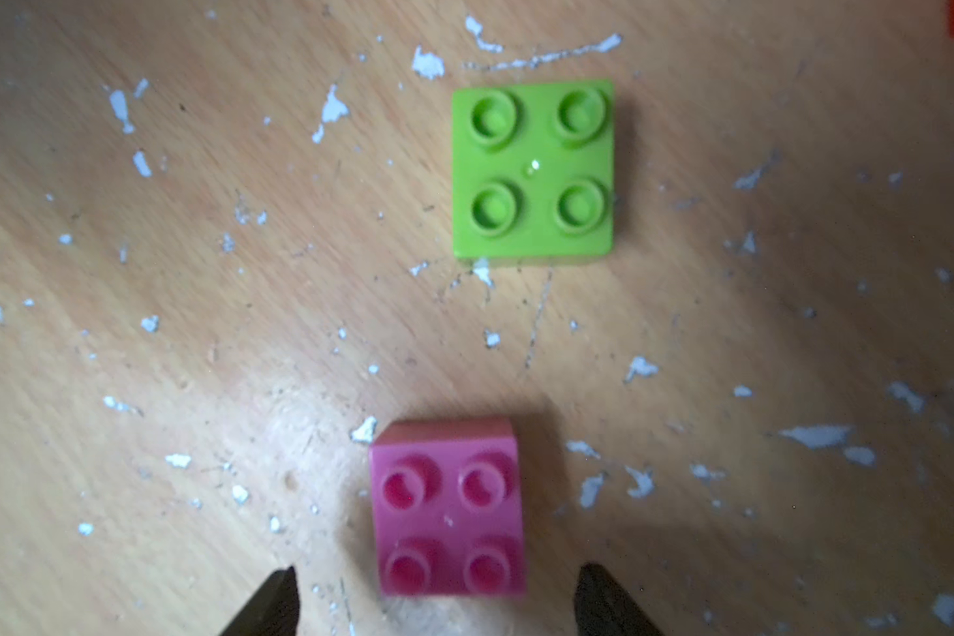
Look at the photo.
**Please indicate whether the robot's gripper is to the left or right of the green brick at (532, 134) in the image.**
left

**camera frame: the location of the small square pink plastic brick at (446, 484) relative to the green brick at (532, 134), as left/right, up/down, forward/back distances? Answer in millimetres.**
left: 17, down: 66, forward: 3

